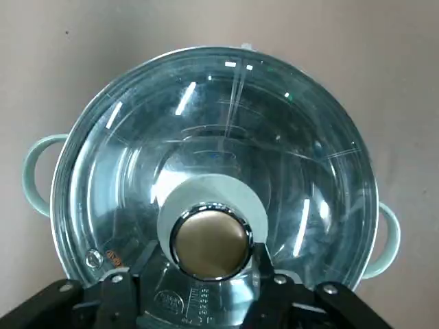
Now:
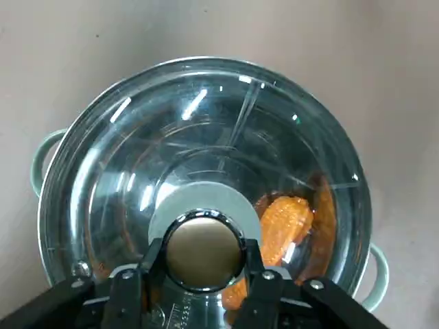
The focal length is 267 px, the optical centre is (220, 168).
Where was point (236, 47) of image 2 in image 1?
[212, 17]
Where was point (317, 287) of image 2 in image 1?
on the gripper
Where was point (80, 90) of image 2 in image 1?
[61, 93]
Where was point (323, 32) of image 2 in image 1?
out of view
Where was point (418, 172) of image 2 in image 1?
[423, 118]
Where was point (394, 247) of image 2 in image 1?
[406, 199]
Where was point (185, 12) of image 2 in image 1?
out of view
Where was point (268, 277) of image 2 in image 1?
on the gripper
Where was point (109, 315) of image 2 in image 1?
on the gripper
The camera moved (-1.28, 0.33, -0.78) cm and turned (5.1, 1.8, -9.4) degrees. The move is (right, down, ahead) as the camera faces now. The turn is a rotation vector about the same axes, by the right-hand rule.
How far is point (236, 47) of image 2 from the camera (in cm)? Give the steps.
Match in image 1: (212, 17)
Lens distortion: small
Without the rotation = (212, 17) rotated by (-5.1, -1.8, 9.4) degrees = (226, 47)
Shift in x = 226 - 236 = -10 px
Pixels from centre = 226 - 220 = 6 px
Depth = (focal length * move right - pixels from centre * move ahead) / shift = (267 * (-1.28) - 6 * (-0.78)) / (-10) = (-341.76 - (-4.68)) / (-10) = -337.08 / (-10) = 33.7 cm
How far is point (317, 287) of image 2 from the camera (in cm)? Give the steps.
Match in image 1: it moves with the camera, so can't triangulate
Estimated depth ~ 9.9 cm
